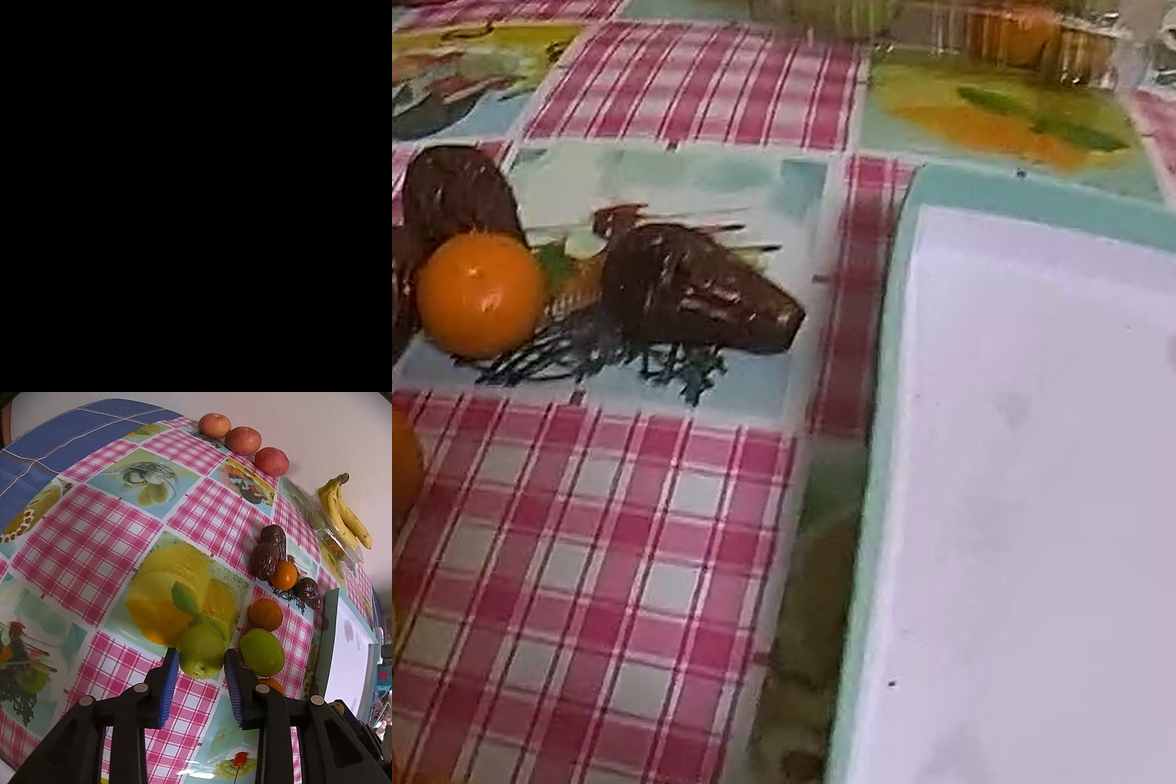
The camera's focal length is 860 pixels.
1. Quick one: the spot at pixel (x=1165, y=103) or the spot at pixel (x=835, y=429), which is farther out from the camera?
The spot at pixel (x=1165, y=103)
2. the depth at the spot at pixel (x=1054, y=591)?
Roughly 19.1 centimetres
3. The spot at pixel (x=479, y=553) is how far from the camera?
Roughly 19.8 centimetres
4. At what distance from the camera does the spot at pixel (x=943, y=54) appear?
Roughly 36.5 centimetres
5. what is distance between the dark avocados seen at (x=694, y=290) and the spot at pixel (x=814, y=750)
Roughly 12.0 centimetres
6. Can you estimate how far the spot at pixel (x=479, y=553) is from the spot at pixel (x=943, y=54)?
Roughly 29.6 centimetres
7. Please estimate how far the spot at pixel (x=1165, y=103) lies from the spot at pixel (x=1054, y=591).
Roughly 27.7 centimetres
